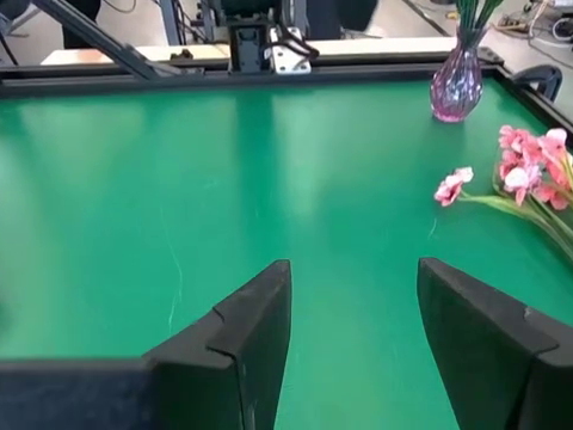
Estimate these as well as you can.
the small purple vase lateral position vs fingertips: 16 centimetres to the right.
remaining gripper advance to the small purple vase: 39 centimetres.
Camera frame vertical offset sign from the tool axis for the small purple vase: Up.
